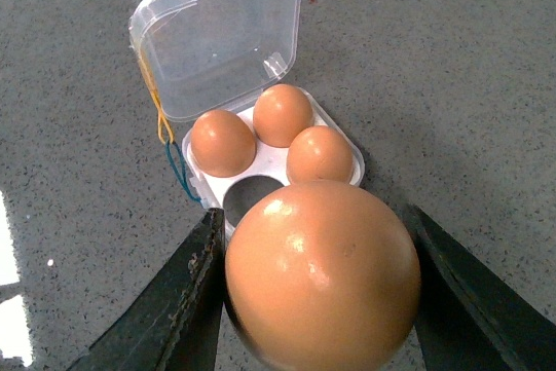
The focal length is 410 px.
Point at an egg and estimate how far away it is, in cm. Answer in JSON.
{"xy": [323, 267], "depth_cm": 7.1}
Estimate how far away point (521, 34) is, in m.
0.37
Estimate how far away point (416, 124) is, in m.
0.31
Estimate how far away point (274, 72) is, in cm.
30.0
